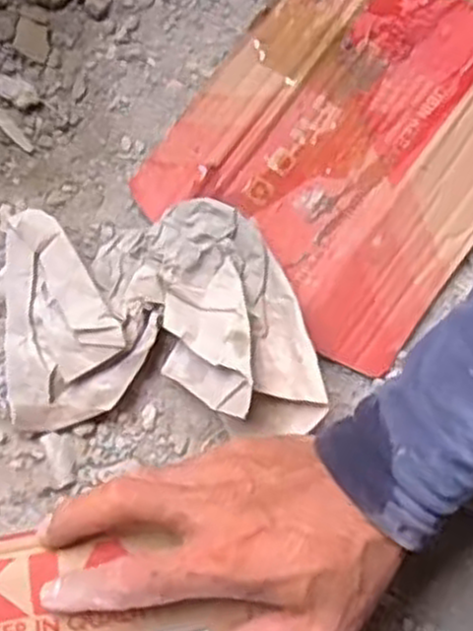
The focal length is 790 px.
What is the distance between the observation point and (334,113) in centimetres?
52.2

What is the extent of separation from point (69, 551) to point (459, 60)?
39.2cm

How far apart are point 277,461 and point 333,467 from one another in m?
0.028

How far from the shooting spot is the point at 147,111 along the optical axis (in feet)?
1.699

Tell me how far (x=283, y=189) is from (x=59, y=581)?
0.275 meters

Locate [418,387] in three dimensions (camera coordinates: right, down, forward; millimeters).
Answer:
(82, 32, 368)

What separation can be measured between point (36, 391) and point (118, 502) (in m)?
0.139

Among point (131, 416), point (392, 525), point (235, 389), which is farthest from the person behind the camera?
point (131, 416)

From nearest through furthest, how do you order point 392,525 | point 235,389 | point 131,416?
point 392,525 < point 235,389 < point 131,416

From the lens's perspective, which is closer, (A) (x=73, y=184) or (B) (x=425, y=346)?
(B) (x=425, y=346)

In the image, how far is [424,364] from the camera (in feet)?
1.228

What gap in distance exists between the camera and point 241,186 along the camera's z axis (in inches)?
20.24

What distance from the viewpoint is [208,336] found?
0.469m

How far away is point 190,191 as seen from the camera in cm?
50.5

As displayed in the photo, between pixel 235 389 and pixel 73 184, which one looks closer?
pixel 235 389

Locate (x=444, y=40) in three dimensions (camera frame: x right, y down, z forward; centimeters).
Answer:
(13.9, -18.4, 52.8)

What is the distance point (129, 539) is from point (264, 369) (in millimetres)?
132

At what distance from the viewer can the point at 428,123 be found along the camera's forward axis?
1.714 feet

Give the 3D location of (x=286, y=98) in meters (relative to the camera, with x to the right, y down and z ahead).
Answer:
(0.033, -0.145, 0.520)

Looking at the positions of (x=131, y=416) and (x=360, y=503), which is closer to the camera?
(x=360, y=503)

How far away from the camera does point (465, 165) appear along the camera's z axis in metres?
0.524

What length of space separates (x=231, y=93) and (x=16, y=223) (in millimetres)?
167

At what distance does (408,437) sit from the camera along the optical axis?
1.183 feet
